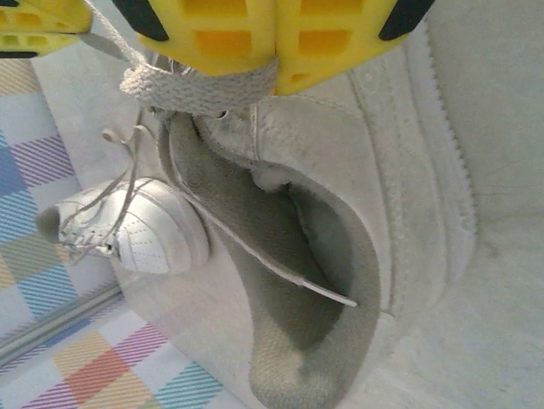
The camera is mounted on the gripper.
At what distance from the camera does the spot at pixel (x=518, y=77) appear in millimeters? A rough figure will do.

130 mm.

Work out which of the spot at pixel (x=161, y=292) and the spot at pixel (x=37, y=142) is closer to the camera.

The spot at pixel (x=161, y=292).

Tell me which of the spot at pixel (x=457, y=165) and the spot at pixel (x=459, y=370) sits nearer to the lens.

The spot at pixel (x=457, y=165).

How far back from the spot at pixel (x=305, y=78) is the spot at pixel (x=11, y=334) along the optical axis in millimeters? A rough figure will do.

611 mm.

